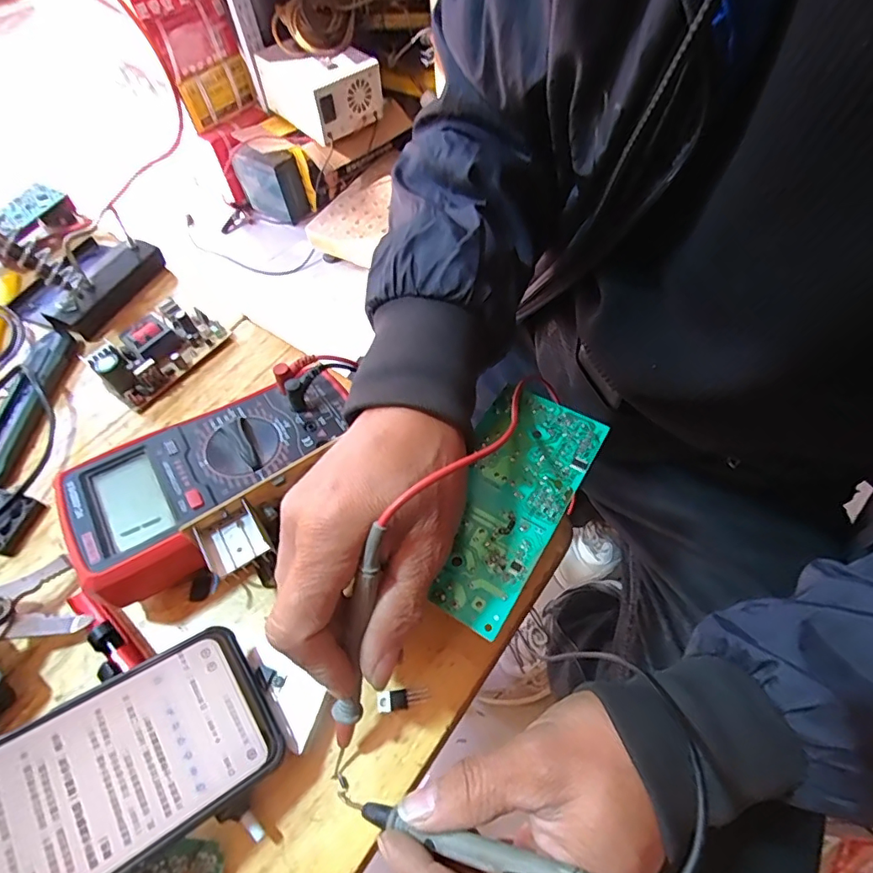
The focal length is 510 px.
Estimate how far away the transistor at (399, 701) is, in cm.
27.8
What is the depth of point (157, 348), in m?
0.40
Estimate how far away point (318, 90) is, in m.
1.24
